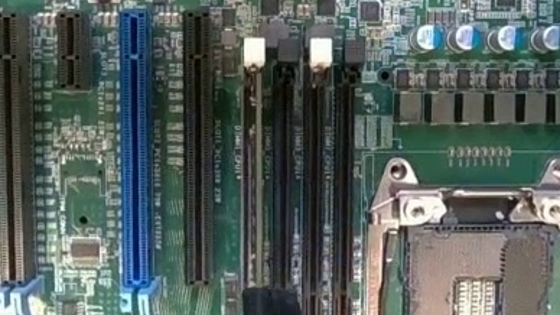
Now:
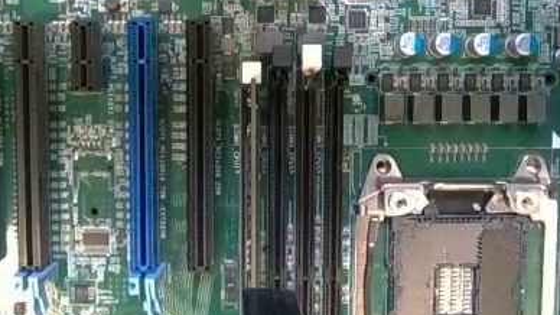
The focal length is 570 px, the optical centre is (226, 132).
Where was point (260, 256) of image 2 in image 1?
[264, 269]
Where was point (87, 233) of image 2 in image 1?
[75, 243]
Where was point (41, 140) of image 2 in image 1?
[25, 143]
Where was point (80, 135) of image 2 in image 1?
[67, 137]
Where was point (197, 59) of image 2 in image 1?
[194, 55]
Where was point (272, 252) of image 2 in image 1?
[276, 264]
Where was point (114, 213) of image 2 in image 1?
[105, 221]
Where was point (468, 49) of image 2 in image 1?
[491, 44]
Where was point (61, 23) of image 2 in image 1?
[47, 15]
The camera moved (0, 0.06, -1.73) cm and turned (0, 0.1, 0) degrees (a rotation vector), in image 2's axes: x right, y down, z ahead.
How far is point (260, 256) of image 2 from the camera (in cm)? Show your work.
Match in image 1: (264, 269)
Lens distortion: small
Corrected for the turn = (264, 269) rotated by (0, -0.1, 0) degrees = (263, 269)
Disparity in y = 269 - 256 = 13 px
Pixels from centre = 269 - 132 = 137 px
Depth = (focal length · move down - pixels from centre · move ahead) / disparity = (570 · 0.06 - 137 · (-1.73)) / 13 = (34.2 - (-237.01)) / 13 = 271.21 / 13 = 20.9 cm
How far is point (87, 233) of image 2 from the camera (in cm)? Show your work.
Match in image 1: (75, 243)
Lens distortion: small
Corrected for the turn = (75, 243) rotated by (0, -0.1, 0) degrees = (74, 243)
Disparity in x = 74 - 87 = -13 px
Pixels from centre = 74 - 226 = -152 px
Depth = (focal length · move right - pixels from centre · move ahead) / disparity = (570 · 0 - (-152) · (-1.73)) / (-13) = (0 - 262.96) / (-13) = -262.96 / (-13) = 20.2 cm
